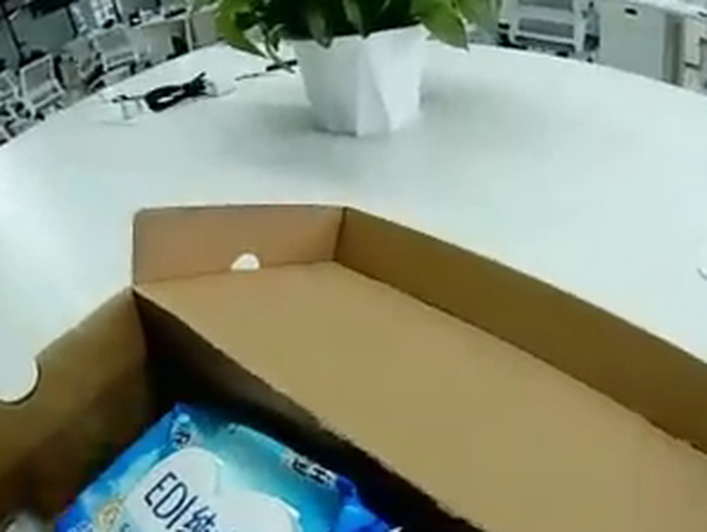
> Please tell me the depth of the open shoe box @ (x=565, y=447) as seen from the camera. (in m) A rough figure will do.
0.17 m
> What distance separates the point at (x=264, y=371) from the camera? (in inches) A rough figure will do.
7 in
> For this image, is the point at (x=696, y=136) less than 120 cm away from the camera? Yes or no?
yes
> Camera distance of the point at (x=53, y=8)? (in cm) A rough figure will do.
499 cm
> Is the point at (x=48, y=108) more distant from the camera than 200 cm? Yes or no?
yes
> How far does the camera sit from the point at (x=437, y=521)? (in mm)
128 mm
